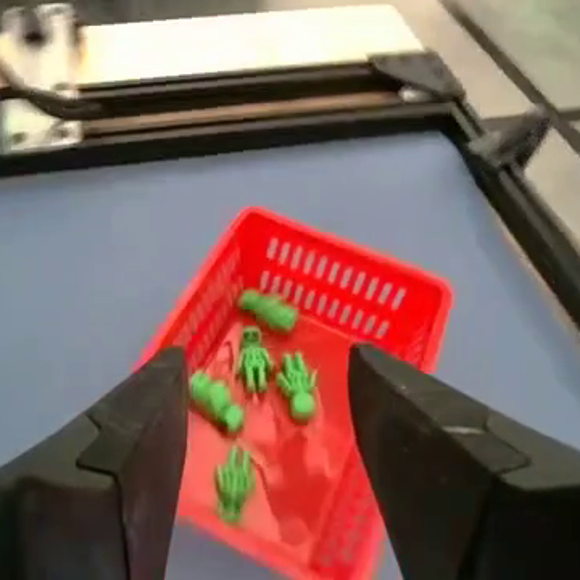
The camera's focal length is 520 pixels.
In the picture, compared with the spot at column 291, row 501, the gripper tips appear higher.
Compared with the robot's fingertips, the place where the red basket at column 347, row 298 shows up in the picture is higher.
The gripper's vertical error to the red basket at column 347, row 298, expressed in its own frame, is 5 cm down.
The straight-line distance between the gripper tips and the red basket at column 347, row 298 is 19 cm.
